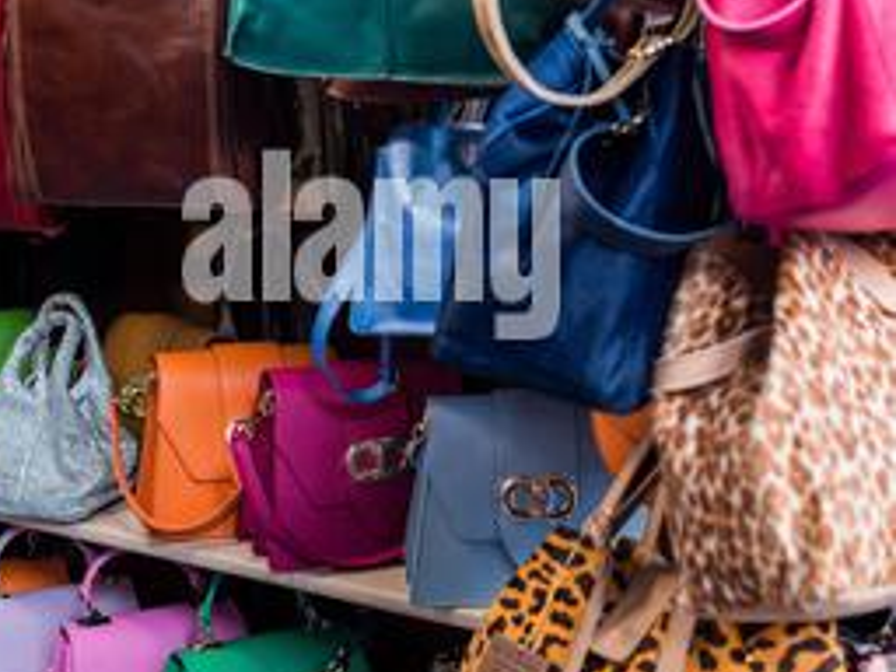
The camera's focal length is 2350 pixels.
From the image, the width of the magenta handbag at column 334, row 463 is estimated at 0.21 m.
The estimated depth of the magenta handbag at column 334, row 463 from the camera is 2.02 m.
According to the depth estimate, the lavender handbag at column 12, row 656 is 2.25 m from the camera.
